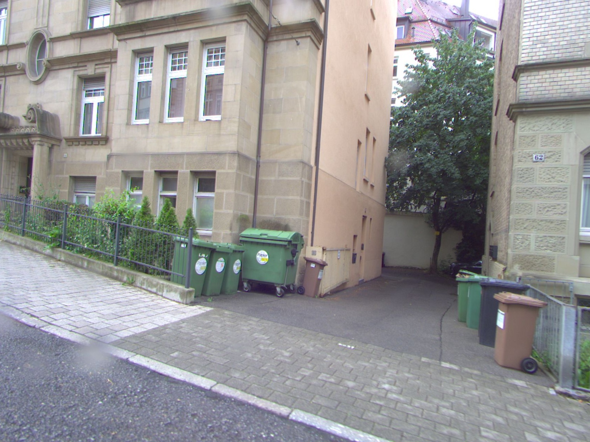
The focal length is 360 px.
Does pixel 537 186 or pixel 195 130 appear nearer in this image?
pixel 537 186

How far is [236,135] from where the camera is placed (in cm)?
872

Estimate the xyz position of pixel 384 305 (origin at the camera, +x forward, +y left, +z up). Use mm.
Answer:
(9595, -2403, -2169)

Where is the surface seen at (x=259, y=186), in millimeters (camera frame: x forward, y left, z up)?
(9486, 914, 850)

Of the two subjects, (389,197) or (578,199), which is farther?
(389,197)

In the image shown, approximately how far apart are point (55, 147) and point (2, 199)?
248cm

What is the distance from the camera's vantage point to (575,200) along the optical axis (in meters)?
6.81

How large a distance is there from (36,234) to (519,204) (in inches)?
456

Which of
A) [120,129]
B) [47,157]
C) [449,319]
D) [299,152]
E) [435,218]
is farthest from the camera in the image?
[435,218]

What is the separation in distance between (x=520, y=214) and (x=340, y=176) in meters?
6.01

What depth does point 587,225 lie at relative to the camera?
709 cm

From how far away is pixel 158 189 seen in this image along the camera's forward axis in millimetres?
9684

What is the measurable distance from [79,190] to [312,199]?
791 cm

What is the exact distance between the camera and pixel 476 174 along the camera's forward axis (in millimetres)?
17907

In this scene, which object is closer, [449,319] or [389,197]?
[449,319]

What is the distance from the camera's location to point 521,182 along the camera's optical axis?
7.20 meters

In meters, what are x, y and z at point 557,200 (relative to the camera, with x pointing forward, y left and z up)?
(6.93, -5.14, 0.38)

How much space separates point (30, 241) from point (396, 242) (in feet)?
74.6

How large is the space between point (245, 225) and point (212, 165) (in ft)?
5.19

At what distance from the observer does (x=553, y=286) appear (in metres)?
6.83

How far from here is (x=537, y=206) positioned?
706cm

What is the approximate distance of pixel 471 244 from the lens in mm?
24542

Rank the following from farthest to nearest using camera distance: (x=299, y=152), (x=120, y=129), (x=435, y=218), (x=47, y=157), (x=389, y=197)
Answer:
(x=389, y=197)
(x=435, y=218)
(x=47, y=157)
(x=120, y=129)
(x=299, y=152)
